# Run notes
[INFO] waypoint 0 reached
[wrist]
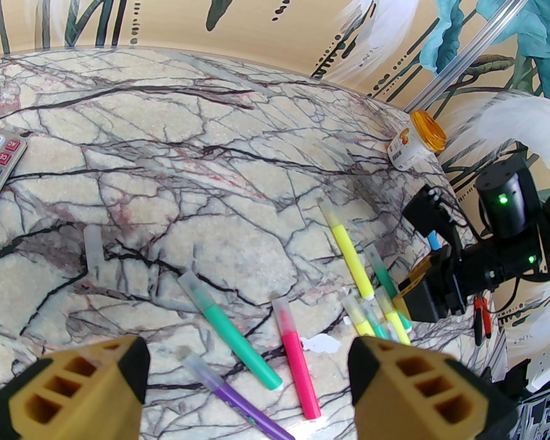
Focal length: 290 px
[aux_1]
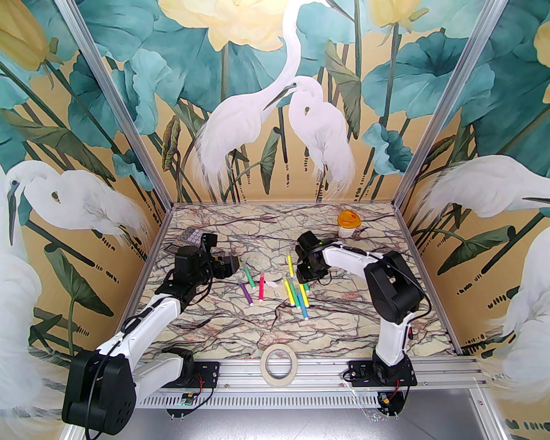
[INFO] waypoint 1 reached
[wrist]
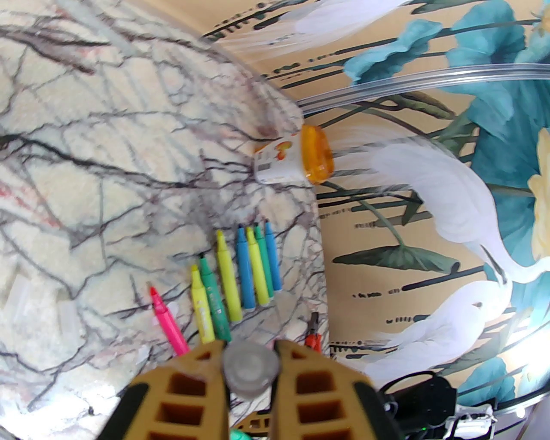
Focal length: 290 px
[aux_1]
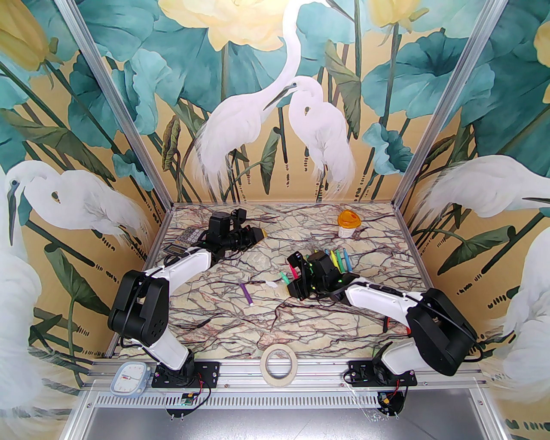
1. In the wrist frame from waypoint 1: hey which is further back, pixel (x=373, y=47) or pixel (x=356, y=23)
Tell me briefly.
Pixel (x=373, y=47) lies farther out.
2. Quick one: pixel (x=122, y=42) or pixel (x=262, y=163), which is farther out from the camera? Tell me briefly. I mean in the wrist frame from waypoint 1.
Probably pixel (x=262, y=163).
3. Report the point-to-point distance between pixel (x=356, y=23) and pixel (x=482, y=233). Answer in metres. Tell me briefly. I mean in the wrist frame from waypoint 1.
Roughly 0.585m.
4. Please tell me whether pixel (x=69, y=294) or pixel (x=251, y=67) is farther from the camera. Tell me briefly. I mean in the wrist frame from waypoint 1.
Pixel (x=251, y=67).
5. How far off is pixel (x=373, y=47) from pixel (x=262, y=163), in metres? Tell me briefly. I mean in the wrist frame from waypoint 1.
It comes to 0.359m.
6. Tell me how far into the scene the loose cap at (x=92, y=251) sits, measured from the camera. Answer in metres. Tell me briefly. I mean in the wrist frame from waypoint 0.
It's 0.213m away.
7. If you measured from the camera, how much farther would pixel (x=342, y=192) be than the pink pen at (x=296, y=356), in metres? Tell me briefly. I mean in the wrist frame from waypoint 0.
The gap is 0.153m.
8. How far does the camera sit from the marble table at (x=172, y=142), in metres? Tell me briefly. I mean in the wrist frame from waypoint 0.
0.303m, roughly.
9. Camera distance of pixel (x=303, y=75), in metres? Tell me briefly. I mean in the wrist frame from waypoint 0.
Somewhere near 0.531m.
